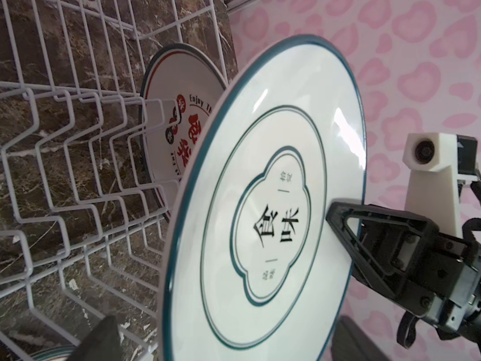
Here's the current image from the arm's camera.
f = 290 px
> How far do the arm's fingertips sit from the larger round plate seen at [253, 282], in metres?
around 0.065 m
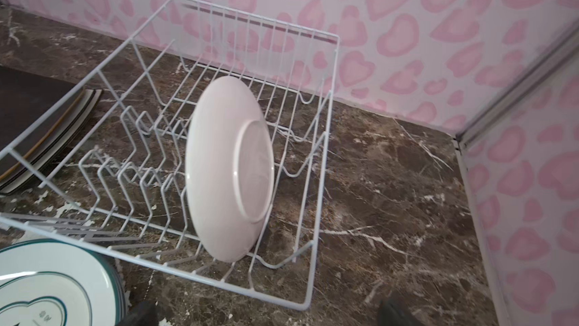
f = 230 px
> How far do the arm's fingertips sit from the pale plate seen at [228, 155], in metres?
around 0.150 m
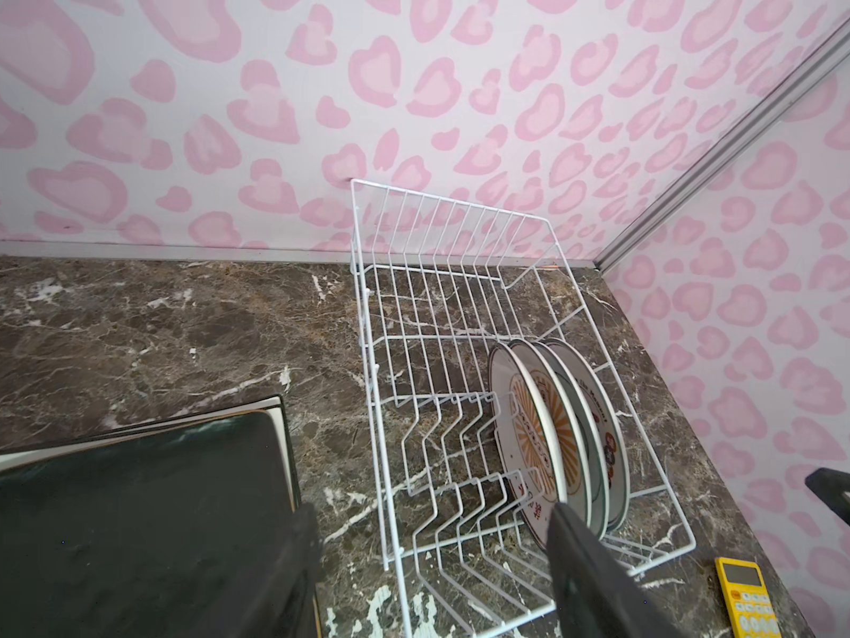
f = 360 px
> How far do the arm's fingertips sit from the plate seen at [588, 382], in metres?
around 0.294 m
